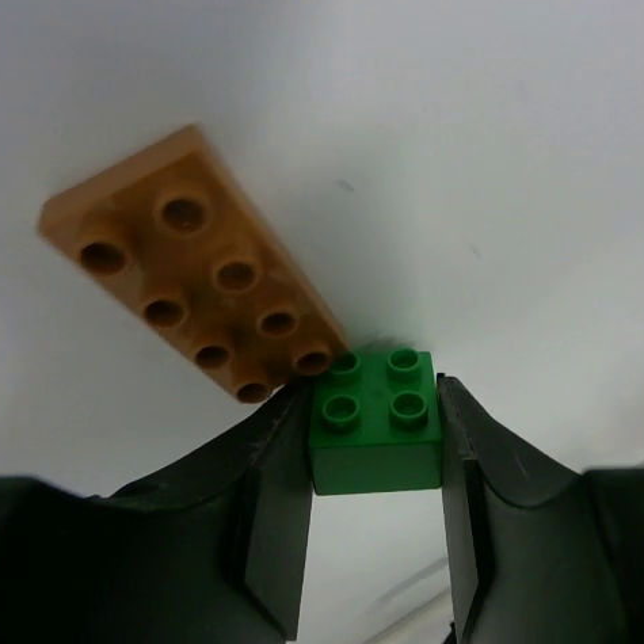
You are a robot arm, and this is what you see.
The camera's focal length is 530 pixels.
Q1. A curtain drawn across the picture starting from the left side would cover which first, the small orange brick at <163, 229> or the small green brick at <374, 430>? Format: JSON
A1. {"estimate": "the small orange brick"}

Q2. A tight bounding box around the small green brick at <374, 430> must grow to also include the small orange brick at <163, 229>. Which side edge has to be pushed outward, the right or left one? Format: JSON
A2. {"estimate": "left"}

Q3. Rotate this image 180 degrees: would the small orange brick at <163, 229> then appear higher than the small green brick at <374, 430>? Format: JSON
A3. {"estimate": "no"}

